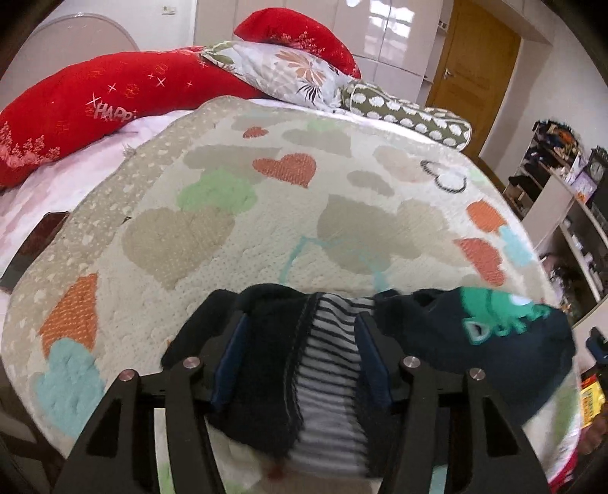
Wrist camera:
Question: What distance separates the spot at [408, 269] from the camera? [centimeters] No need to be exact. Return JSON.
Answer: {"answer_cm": 22}

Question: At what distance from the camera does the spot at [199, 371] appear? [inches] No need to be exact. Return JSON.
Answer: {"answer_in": 3}

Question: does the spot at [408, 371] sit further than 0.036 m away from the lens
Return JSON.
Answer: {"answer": true}

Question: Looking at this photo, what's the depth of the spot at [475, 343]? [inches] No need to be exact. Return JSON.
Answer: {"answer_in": 5}

